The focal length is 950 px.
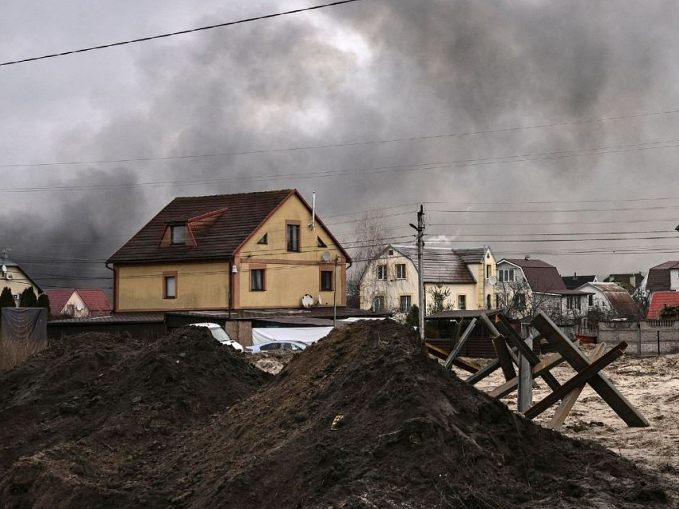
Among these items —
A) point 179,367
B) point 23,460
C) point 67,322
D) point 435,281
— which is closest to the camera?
point 23,460

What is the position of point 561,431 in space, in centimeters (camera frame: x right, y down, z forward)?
(289, 231, 1219)

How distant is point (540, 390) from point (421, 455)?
1080cm

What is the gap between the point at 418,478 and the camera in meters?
7.18

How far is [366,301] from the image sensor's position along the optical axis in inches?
2838

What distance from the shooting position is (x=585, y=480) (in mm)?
8219

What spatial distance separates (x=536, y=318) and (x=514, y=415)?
2926 millimetres

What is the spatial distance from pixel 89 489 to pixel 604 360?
6194mm

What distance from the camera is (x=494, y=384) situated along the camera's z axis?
20384mm

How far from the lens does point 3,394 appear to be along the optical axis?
44.2 ft

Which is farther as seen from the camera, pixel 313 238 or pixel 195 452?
pixel 313 238

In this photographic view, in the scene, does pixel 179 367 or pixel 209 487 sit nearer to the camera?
pixel 209 487

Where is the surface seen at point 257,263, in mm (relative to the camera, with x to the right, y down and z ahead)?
(-4233, 473, 49562)

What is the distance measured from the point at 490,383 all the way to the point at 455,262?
5521 centimetres

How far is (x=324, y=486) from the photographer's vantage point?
7.30 metres

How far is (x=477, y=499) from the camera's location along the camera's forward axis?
704 centimetres

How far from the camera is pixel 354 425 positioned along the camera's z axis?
807 cm

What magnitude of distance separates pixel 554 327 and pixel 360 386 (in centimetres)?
396

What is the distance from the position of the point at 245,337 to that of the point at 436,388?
28476 mm

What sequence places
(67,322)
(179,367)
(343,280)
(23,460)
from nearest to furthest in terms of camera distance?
(23,460)
(179,367)
(67,322)
(343,280)

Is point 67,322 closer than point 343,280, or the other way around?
point 67,322

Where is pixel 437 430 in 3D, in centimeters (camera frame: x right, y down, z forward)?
(79, 142, 762)

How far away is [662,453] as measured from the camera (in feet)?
33.9
